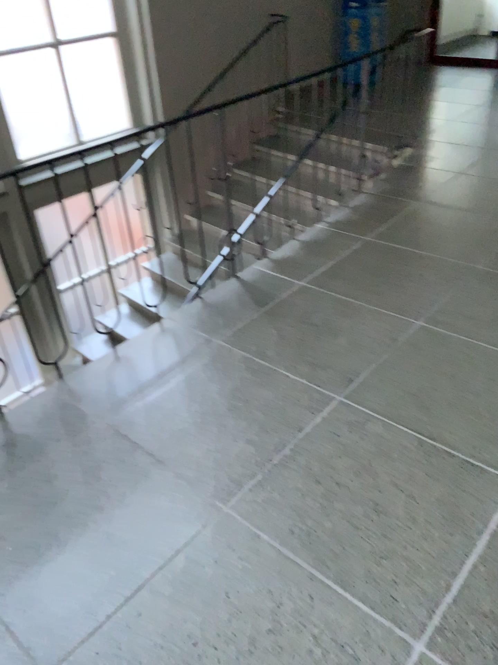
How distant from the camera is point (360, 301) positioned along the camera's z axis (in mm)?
2844

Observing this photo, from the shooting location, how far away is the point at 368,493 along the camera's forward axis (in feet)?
6.02

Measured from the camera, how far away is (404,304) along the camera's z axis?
2.79m

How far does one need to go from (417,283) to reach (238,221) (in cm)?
102

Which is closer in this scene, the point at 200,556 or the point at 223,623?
the point at 223,623

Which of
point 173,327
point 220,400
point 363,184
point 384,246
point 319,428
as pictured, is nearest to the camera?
point 319,428

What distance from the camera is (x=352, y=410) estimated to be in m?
2.17

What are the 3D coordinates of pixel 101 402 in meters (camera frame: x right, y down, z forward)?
(-0.61, 0.32, 2.32)

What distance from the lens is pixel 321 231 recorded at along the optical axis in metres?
3.57

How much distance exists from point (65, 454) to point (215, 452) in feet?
1.87

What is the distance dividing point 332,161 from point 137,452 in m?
2.36

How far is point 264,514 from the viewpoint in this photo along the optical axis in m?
1.80

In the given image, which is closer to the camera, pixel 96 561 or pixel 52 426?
pixel 96 561

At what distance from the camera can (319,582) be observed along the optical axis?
1.59m

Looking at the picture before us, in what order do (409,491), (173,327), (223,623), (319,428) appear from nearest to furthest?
(223,623) → (409,491) → (319,428) → (173,327)

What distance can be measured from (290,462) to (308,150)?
6.74ft

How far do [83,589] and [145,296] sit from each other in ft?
4.64

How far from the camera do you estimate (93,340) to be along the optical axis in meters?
2.64

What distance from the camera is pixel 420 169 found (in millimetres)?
4438

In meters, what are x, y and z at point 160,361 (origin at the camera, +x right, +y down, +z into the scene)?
(-0.40, 0.16, 2.54)

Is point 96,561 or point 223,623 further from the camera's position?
point 96,561

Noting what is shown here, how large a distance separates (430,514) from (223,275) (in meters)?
1.81

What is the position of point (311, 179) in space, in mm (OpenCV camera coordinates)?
(395, -909, 3449)
